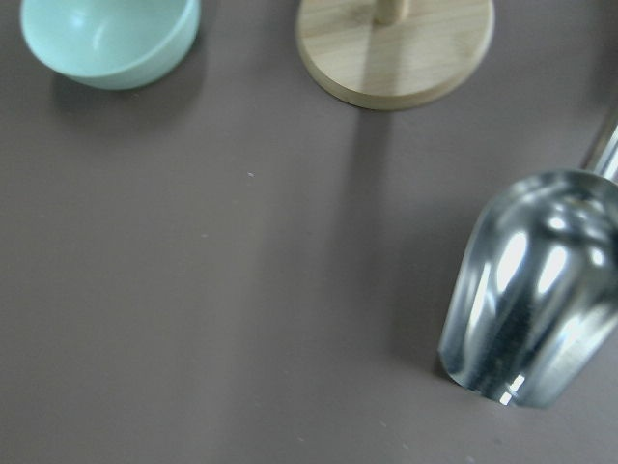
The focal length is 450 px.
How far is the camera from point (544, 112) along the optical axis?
32.3 cm

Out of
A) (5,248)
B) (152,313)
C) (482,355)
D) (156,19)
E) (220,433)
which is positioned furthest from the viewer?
(156,19)

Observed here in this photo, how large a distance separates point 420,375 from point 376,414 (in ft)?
0.127

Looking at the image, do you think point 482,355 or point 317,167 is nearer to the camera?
point 482,355

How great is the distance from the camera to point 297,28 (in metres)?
0.364

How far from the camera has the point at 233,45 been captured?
0.368 m

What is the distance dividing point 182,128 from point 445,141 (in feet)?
0.671

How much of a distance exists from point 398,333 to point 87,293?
231 mm

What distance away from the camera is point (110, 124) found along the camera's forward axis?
0.366m

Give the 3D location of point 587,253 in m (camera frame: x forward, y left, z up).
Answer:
(0.272, -0.169, -0.014)

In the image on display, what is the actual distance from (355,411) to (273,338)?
0.073m

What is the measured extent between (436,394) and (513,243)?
0.358 ft

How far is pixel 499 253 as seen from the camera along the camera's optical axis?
0.274 m

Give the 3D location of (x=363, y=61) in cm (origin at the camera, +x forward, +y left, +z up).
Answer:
(33.7, -4.0, 12.7)

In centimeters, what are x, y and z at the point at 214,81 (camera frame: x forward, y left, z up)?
(36.3, 7.7, 12.1)

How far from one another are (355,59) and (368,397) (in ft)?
0.799

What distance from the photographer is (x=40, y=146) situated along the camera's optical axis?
0.370m

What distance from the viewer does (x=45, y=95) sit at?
38.1 cm

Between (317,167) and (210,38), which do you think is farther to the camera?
(210,38)

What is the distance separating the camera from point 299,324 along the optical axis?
1.022 feet

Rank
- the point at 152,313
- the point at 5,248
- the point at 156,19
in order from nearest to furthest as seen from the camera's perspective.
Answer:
the point at 152,313 < the point at 5,248 < the point at 156,19

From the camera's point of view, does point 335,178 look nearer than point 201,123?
Yes

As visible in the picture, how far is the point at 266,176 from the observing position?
0.339 metres
